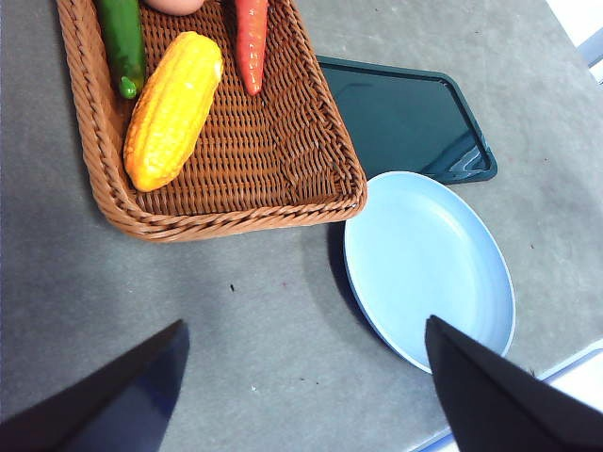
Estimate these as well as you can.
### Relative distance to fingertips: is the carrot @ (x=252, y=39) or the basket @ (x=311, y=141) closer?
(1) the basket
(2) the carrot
1

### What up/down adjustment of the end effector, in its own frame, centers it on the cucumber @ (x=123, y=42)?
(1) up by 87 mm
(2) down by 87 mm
1

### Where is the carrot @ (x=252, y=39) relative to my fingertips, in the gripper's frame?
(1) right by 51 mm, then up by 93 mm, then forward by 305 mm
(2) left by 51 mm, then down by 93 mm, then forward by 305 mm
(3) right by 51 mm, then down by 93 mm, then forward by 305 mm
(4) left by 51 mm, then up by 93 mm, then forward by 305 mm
4

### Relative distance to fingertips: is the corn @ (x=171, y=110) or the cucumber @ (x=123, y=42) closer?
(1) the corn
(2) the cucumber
1

